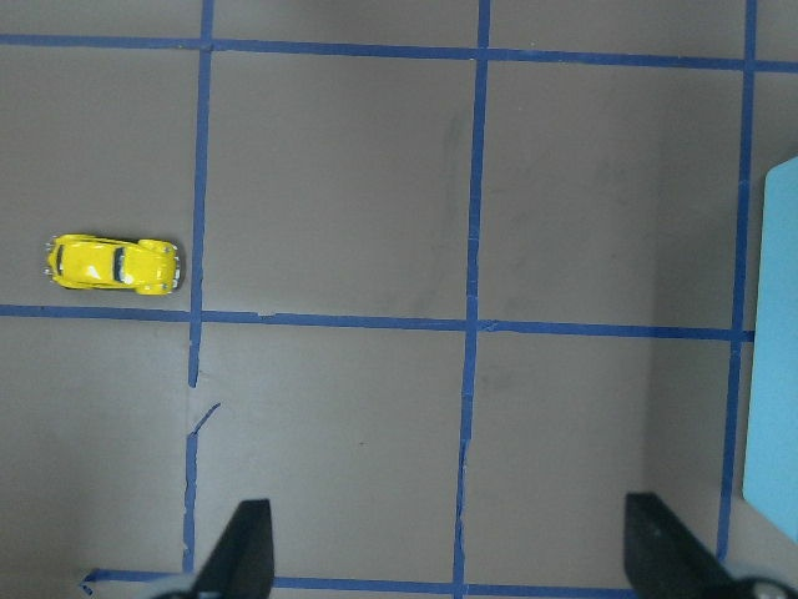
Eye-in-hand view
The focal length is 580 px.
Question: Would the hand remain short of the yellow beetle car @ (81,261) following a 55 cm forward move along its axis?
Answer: no

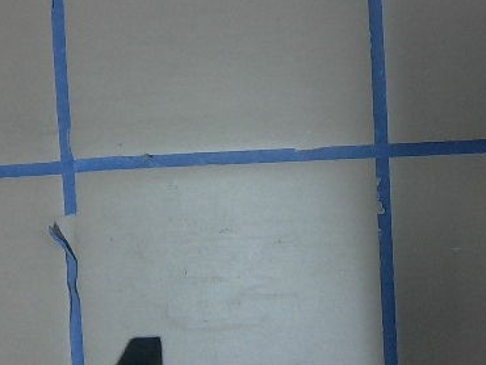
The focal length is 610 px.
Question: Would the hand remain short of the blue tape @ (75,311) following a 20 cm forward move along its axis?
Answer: yes

